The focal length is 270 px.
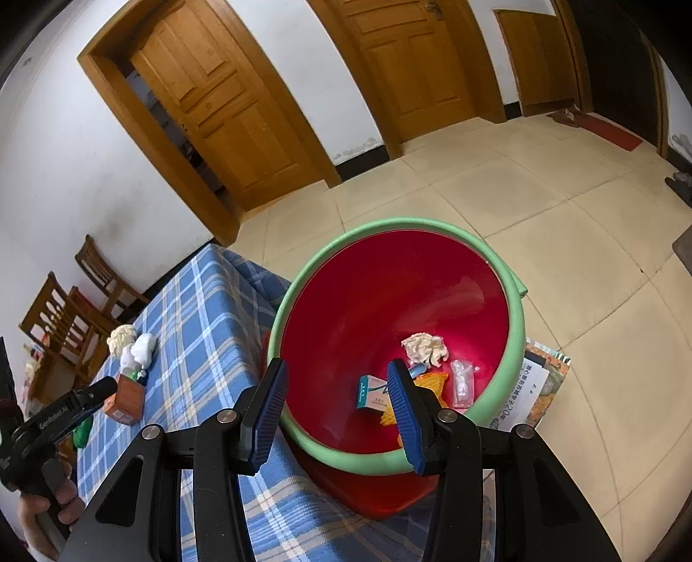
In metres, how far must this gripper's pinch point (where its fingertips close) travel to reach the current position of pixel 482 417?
0.089

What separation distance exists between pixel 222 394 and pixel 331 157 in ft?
5.309

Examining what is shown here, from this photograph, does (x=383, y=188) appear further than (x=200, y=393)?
Yes

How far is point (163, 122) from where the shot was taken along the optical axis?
1.482 meters

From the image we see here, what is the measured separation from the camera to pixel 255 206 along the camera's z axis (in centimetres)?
202.6

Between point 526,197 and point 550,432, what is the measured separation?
3.060 ft

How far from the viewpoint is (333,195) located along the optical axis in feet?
5.172

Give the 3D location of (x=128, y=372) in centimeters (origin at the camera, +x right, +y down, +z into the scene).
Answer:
(-30.5, 11.1, 28.3)

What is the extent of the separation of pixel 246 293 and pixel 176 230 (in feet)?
5.519

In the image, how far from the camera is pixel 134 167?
48.57 inches

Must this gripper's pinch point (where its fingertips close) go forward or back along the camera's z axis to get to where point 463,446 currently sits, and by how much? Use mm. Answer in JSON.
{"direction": "back", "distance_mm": 70}

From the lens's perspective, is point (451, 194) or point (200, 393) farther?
point (451, 194)

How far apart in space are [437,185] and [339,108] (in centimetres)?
74.2

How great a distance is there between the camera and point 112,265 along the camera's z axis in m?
1.681

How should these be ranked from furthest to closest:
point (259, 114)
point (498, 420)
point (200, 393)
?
point (259, 114), point (498, 420), point (200, 393)

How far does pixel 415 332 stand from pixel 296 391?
0.232 m

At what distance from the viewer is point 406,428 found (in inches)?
3.16

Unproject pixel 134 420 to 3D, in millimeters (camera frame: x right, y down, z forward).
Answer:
(-263, 160, 237)

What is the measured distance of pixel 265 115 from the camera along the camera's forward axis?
56.13 inches

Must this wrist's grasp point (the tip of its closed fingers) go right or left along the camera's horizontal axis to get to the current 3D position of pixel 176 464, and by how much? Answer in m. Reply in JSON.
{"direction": "left", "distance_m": 0.053}

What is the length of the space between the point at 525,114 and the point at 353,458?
234.0 cm

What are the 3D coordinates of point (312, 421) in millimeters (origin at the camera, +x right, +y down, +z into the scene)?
(-30, 134, 261)

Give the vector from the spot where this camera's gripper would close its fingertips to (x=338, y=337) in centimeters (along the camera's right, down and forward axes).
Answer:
(-0.3, 2.1, 22.7)

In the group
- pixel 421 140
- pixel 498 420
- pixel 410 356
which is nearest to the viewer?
pixel 498 420

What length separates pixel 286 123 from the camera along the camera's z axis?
57.61 inches

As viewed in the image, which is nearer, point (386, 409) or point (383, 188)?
point (386, 409)

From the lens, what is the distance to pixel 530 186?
2.997 feet
